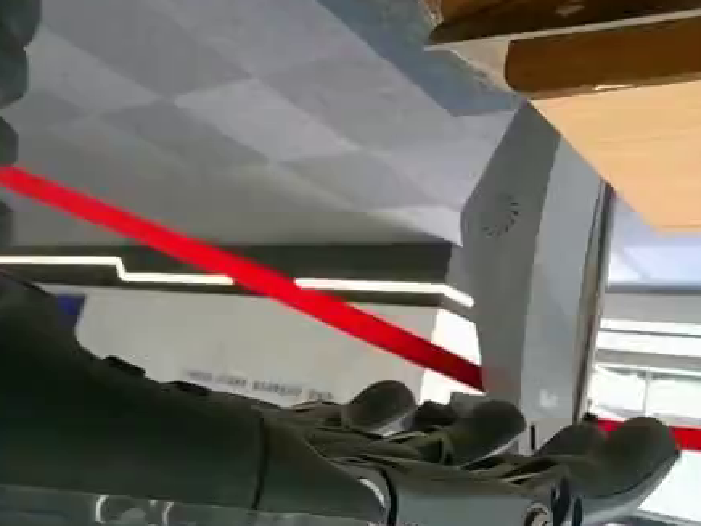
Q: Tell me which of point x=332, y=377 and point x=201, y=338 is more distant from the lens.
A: The farther one is point x=201, y=338.
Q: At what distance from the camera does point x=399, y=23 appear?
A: 1.81m from the camera.
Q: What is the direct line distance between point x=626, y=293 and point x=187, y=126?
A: Roughly 2.44m in a straight line.
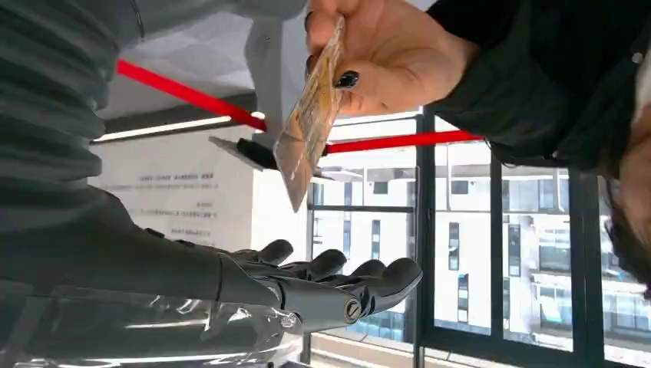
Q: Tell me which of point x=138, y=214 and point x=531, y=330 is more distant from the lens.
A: The farther one is point x=138, y=214.
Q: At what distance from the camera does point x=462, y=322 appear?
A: 3.43m from the camera.
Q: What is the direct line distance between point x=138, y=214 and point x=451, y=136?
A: Roughly 4.35m in a straight line.
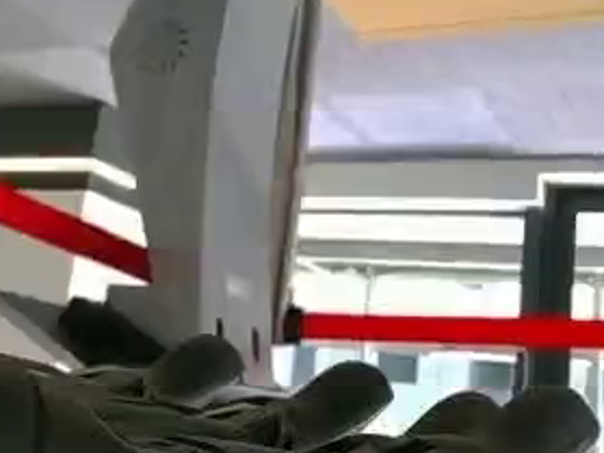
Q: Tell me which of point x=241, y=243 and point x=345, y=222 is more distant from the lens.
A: The farther one is point x=345, y=222.
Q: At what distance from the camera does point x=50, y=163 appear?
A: 3.70m from the camera.
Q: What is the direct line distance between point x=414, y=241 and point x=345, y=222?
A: Roughly 0.34m in a straight line.
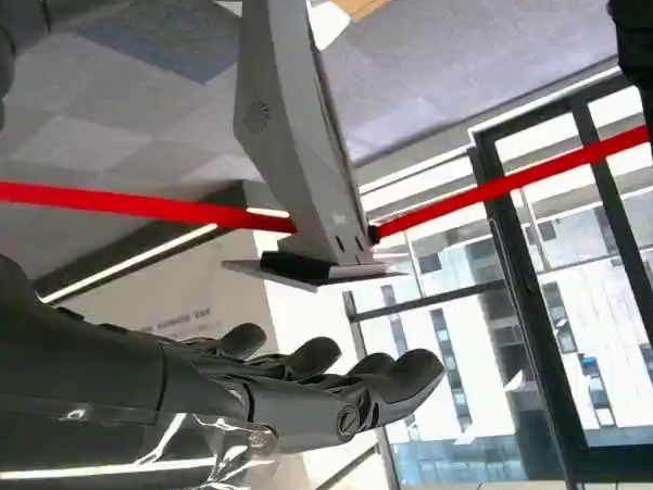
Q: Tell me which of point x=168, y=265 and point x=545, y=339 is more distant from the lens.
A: The farther one is point x=168, y=265.
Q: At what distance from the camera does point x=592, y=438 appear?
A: 3.29m from the camera.
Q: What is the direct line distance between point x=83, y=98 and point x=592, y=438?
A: Roughly 3.76m in a straight line.
